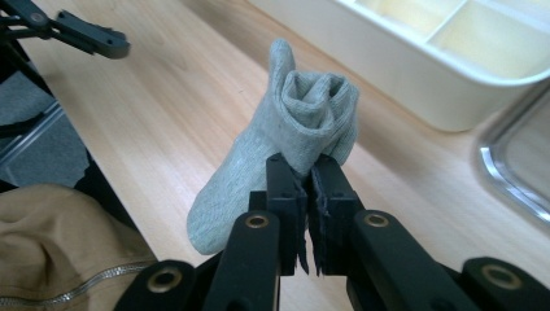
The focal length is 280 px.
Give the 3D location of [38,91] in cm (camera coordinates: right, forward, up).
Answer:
(-102.0, 120.7, 27.6)

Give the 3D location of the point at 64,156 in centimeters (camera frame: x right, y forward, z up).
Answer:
(-81.4, 108.3, -0.3)

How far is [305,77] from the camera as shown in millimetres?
88

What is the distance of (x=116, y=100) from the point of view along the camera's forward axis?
289 mm

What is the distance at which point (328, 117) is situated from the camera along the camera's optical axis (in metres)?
0.084

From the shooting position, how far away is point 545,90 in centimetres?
19.3

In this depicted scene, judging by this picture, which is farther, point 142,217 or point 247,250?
point 142,217

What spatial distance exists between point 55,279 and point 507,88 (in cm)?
34.7

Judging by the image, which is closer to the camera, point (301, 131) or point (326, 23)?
point (301, 131)

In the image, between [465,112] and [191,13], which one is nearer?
[465,112]

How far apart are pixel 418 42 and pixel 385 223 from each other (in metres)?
0.120

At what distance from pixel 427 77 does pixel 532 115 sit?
97 millimetres

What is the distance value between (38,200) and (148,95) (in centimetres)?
14.4

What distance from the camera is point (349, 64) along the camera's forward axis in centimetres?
22.1

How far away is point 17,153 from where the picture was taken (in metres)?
1.147

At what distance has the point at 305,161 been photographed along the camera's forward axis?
86 millimetres

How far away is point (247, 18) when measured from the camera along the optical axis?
0.916 ft
